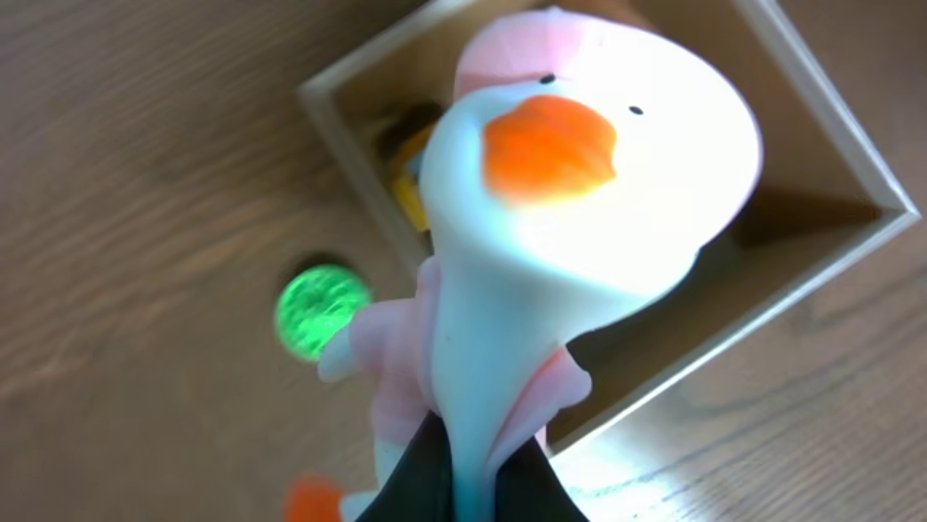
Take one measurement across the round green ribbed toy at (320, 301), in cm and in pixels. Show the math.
Actual span ≈ 5.6 cm
Edge pixels: (283, 343), (349, 270)
Span in pixels = √((349 - 283)² + (343 - 270)²) = 98 px
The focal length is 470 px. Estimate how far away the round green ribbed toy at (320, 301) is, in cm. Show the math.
Distance from the camera = focal length × actual span / span in pixels = 470 × 5.6 / 98 = 26.9 cm
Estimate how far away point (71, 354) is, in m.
0.29
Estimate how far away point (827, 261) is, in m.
0.20
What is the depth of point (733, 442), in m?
0.29
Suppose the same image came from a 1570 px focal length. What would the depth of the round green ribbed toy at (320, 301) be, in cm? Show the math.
Distance from the camera = focal length × actual span / span in pixels = 1570 × 5.6 / 98 = 89.7 cm
